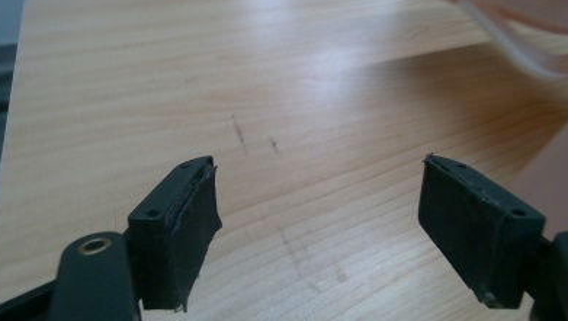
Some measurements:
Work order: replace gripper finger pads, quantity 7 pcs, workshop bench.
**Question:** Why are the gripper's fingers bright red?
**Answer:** They aren't red; they're black.

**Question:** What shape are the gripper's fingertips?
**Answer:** Blocky, with angled edges

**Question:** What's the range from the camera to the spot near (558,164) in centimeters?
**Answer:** 17.5 cm

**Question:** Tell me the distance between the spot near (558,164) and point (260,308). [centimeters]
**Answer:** 18.2 cm

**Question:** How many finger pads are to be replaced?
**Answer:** 7 pcs

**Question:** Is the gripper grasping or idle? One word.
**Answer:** Idle

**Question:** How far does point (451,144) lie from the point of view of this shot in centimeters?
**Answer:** 25.0 cm

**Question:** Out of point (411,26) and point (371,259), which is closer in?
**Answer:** Point (371,259)

